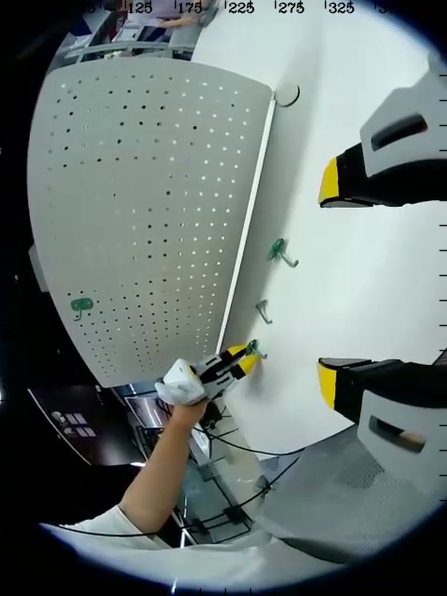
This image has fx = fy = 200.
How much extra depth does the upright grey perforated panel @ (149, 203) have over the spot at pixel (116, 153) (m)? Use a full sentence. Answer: The extra depth of the upright grey perforated panel @ (149, 203) over the spot at pixel (116, 153) is 0.067m.
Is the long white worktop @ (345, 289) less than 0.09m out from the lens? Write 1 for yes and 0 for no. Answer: 0
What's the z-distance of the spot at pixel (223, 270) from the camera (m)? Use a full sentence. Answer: From the viewpoint of this photo, the spot at pixel (223, 270) is 0.390m away.
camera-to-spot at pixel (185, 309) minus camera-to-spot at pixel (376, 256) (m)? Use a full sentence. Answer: In this image, the spot at pixel (185, 309) is behind the spot at pixel (376, 256) by roughly 0.247m.
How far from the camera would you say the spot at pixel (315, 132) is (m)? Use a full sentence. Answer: The distance between the lens and the spot at pixel (315, 132) is 0.183m.
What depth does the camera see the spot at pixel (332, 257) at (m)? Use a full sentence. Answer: The distance between the lens and the spot at pixel (332, 257) is 0.211m.
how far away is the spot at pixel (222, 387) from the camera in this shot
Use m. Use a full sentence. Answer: The distance between the lens and the spot at pixel (222, 387) is 0.335m.
